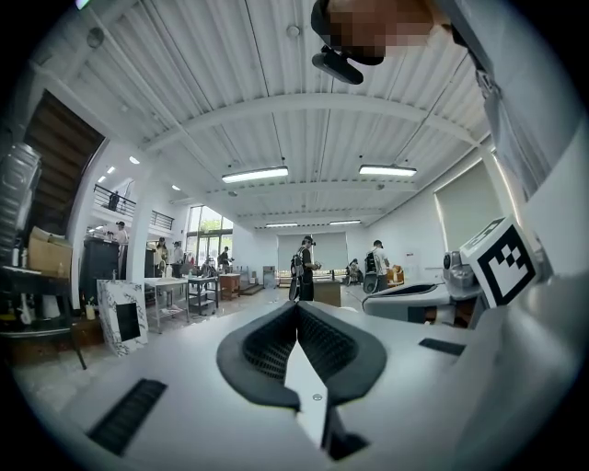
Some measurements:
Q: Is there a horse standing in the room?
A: No, there is no horse in view.
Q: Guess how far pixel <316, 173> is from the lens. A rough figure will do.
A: 2.7 meters
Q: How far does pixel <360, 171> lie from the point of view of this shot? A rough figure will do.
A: 2.1 meters
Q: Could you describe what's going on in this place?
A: This is a wide fisheye view of a bright, white-walled workshop-like room with a ribbed ceiling and long lights. Several people are standing around among tables and equipment in the background. Dark gripper jaws are in the foreground, and a person with a blurred face leans in at the top.
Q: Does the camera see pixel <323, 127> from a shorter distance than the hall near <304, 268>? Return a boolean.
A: True
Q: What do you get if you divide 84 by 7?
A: 12
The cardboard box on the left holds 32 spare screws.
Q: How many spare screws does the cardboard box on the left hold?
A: 32 screws
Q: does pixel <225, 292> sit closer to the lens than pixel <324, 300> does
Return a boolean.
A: False
